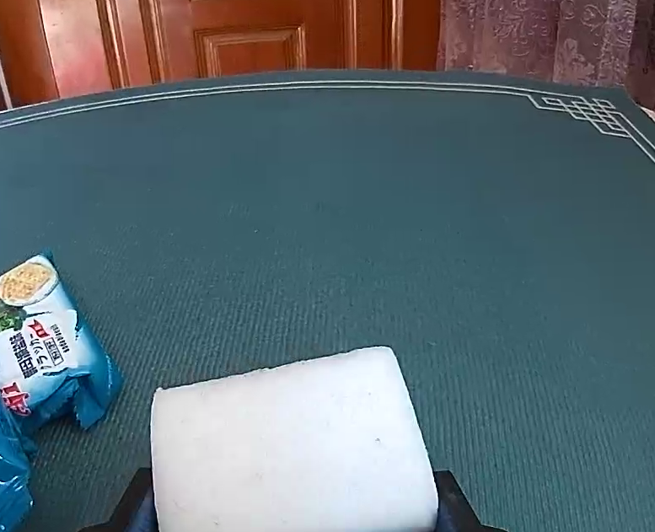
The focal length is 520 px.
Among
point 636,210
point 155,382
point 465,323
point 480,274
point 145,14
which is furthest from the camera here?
point 145,14

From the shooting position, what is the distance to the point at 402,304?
202 millimetres

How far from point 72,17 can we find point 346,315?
2.960ft

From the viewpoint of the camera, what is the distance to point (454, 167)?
28.7 cm

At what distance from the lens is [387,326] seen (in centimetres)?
19.4

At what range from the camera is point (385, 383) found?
0.377 ft

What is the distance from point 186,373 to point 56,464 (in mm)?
57

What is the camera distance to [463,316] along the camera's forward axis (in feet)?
0.65

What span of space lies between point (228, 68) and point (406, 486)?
897mm

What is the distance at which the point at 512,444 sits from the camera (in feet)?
0.50

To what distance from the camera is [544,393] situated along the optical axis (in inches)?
6.62

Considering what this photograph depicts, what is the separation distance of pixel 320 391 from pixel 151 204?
0.19m

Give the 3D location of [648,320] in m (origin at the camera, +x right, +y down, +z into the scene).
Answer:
(0.141, 0.019, 0.195)

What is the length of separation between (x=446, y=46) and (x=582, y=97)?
9.89 inches

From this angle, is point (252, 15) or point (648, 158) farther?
point (252, 15)

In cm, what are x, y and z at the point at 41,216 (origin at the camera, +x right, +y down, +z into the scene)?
(-16.1, -3.3, 26.4)

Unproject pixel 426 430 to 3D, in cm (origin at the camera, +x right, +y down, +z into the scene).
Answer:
(3.2, 5.2, 15.8)

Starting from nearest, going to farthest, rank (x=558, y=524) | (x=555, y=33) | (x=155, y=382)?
(x=558, y=524), (x=155, y=382), (x=555, y=33)

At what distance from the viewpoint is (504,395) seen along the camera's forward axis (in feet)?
0.55

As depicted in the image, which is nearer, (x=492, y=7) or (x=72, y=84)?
(x=492, y=7)

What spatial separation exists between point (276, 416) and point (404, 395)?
2.9cm

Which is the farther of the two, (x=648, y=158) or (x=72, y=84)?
(x=72, y=84)

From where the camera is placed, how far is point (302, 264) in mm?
222
